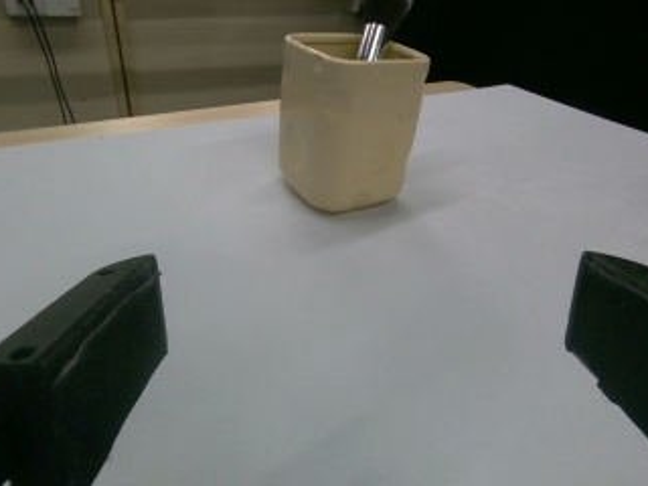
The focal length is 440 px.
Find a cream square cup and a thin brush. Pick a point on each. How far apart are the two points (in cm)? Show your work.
Cream square cup: pixel (349, 98), depth: about 26.6 cm
Thin brush: pixel (385, 25), depth: about 30.8 cm
Gap across the image: about 7.1 cm
Depth gap = 30.8 - 26.6 = 4.2 cm
Total distance = sqrt(gap across the image^2 + depth gap^2) = sqrt(7.1^2 + 4.2^2) = 8.2 cm
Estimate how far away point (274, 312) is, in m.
0.235
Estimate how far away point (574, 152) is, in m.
0.478
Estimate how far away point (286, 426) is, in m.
0.182
